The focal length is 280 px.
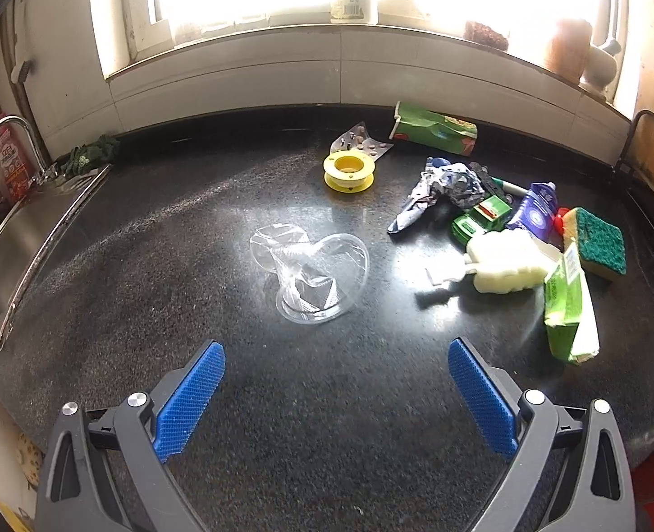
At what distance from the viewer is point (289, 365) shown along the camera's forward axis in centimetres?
17.6

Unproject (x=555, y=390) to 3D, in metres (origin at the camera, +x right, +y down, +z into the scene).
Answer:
(0.179, 0.099, 0.145)

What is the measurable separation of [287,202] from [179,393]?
0.773ft

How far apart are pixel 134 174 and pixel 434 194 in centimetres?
44.6

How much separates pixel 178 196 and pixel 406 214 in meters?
0.270

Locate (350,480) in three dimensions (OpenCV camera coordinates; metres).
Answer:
(0.013, 0.127, 0.127)

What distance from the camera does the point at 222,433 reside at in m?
0.144

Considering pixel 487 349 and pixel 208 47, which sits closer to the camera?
pixel 487 349

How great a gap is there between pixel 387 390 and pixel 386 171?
25.4cm

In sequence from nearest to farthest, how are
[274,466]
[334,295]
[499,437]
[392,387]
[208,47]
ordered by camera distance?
[499,437] < [274,466] < [392,387] < [334,295] < [208,47]

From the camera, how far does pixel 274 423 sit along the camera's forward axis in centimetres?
15.1

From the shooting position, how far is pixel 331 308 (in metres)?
0.204

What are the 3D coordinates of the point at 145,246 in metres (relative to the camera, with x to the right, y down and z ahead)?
(-0.195, -0.021, 0.251)

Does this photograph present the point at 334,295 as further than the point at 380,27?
No

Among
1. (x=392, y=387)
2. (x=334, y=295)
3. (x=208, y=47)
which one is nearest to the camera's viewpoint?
(x=392, y=387)

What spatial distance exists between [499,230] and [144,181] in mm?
474

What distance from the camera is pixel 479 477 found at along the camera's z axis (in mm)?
117

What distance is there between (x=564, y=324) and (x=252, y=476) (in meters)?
0.228

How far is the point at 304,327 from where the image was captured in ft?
0.637

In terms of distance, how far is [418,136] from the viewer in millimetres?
341

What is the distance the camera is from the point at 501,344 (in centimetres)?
17.7

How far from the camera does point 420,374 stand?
0.554 feet

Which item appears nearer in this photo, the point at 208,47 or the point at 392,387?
the point at 392,387
